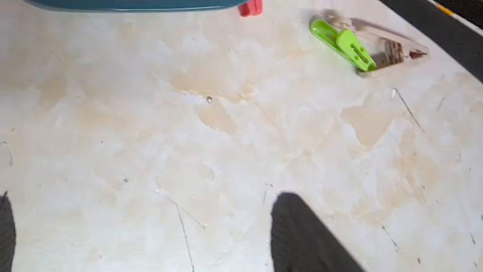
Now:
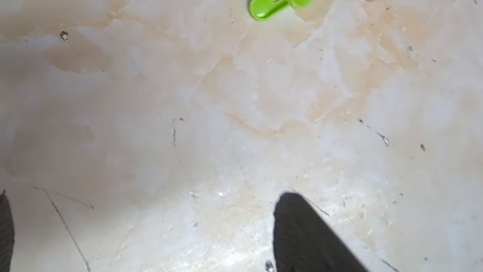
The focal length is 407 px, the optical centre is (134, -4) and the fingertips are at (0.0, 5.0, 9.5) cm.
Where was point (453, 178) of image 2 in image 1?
out of view
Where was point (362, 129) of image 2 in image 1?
[383, 234]
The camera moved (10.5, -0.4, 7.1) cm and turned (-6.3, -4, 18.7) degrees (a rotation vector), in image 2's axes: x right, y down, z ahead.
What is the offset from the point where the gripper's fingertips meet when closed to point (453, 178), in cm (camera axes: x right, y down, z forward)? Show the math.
Same point in image 1: out of view, so can't triangulate
Depth by eye ~ 18.8 cm
Right of the camera ~ 14.8 cm
Down from the camera ~ 7.9 cm
Offset = (right, down, depth) - fingertips = (14.8, 7.9, 18.8) - (0.0, 5.0, 9.5) = (14.8, 2.9, 9.3) cm
Between the fingers? no
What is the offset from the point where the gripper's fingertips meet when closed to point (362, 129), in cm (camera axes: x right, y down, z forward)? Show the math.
Same point in image 1: (383, 234)
Lens distortion: small
Without the rotation = (383, 234) rotated by (6.3, 4, -18.7) degrees = (468, 93)
Disparity in x = 468 - 362 = 106 px
Pixels from centre = 468 - 134 = 334 px
Depth = (focal length * move right - pixels from centre * move ahead) / disparity = (407 * 10.5 - 334 * 7.1) / 106 = (4273.5 - 2371.4) / 106 = 1902.1 / 106 = 17.9 cm
Right of the camera ~ 10.1 cm
Down from the camera ~ 5.5 cm
Offset = (right, down, depth) - fingertips = (10.1, 5.5, 17.9) - (0.0, 5.0, 9.5) = (10.1, 0.5, 8.4) cm
Between the fingers? no
